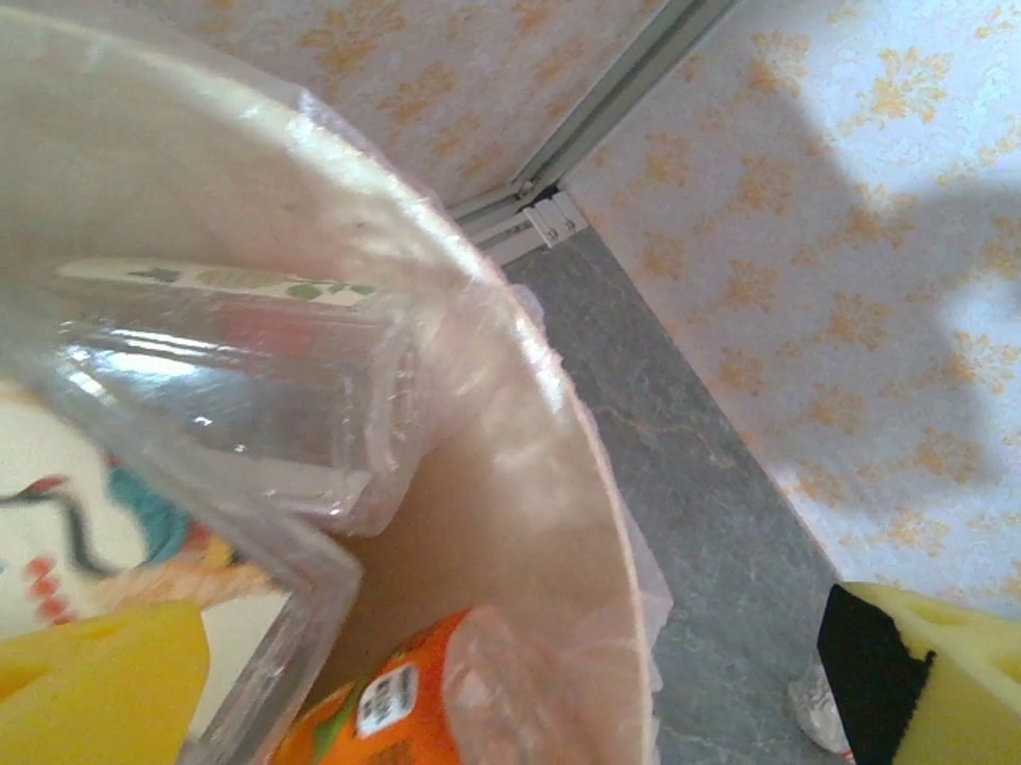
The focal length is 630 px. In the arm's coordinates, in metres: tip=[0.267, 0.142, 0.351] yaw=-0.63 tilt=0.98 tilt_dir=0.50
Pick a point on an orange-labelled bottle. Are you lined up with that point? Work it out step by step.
Orange-labelled bottle: pixel (385, 702)
Where the gripper would land if lowered vertically: (199, 639)
Gap right in the picture ≈ 0.003 m
Gap up in the picture ≈ -0.015 m
Picture right, in the arm's axes = (cos(yaw), sin(yaw)) = (cos(-0.63), sin(-0.63)) = (0.808, -0.589)
Picture up, in the arm's axes = (-sin(yaw), cos(yaw)) = (0.589, 0.808)
Move = gap right * picture right + gap up * picture up = 0.003 * (0.808, -0.589) + (-0.015) * (0.589, 0.808) = (-0.006, -0.014) m
Target = tip + move = (0.267, 0.142) + (-0.006, -0.014) = (0.261, 0.128) m
Length of the move = sqrt((-0.006)^2 + (-0.014)^2) = 0.015 m
Lined up (within 0.02 m)? 0.015 < 0.02, so yes
